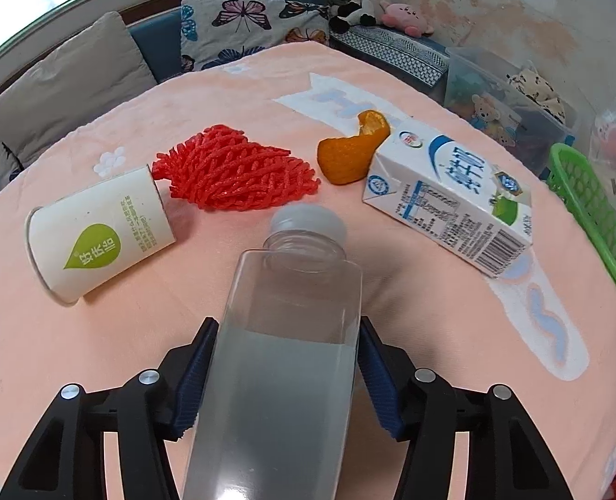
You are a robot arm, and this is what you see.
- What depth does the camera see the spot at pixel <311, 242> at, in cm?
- 12.2 centimeters
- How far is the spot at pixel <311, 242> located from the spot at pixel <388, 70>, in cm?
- 107.1 centimeters
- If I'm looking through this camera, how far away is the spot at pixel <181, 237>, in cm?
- 17.2 centimeters
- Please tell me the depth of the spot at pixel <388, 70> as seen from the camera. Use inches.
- 34.9 inches
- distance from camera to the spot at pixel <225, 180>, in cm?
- 15.3 centimeters
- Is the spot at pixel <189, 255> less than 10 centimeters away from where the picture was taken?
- No
